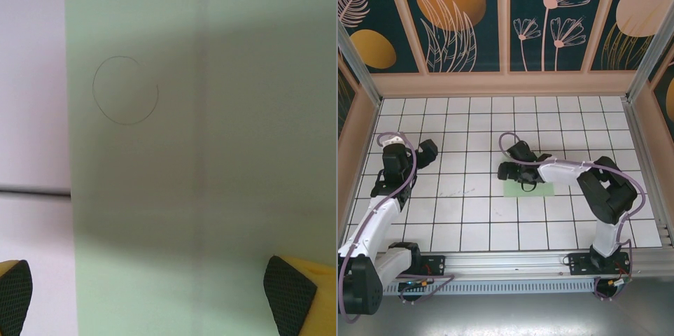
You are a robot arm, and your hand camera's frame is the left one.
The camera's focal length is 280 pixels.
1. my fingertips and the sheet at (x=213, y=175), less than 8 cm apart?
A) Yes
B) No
A)
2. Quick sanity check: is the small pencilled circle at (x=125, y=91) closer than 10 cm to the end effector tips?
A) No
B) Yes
B)
